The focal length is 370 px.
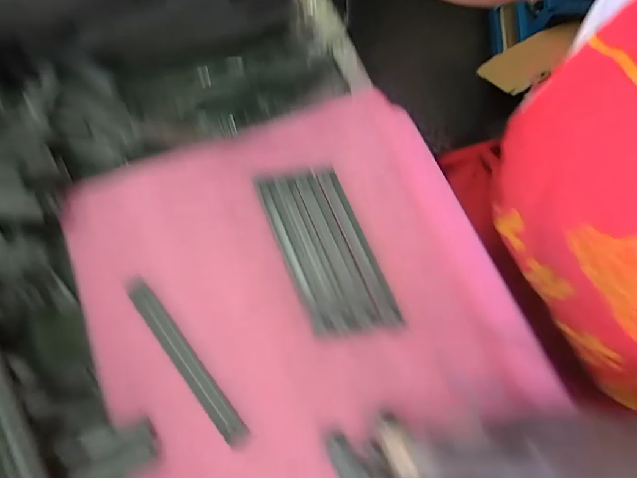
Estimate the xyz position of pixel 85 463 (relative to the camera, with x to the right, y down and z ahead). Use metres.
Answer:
(-0.152, 0.147, 0.230)

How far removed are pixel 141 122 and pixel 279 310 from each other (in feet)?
0.664

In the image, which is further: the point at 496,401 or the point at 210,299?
the point at 210,299

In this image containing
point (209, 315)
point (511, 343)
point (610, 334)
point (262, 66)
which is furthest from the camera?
point (262, 66)

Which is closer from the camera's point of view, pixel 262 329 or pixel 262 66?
pixel 262 329

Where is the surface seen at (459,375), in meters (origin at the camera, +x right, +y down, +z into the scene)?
(0.098, 0.096, 0.261)

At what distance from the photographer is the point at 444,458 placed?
0.695 ft

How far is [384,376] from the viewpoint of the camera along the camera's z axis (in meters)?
0.273

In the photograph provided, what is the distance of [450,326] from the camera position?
28.4 centimetres

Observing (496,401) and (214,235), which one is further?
(214,235)

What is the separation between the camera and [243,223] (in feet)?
1.061

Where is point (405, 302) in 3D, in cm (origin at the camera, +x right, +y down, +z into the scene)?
(7.0, 5.1, 29.9)

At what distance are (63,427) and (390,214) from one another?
0.287 m

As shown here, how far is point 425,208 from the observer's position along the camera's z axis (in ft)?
1.031

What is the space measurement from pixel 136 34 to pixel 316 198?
0.699ft

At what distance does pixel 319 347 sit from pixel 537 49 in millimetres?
959

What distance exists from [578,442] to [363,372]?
0.131 meters

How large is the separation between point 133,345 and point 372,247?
0.680ft

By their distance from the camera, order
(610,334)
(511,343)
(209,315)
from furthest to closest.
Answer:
(209,315) → (511,343) → (610,334)

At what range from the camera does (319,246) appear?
12.28 inches

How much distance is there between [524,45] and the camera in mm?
927

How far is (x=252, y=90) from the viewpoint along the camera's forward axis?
369 millimetres

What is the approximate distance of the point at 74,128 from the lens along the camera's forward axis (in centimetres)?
32.5
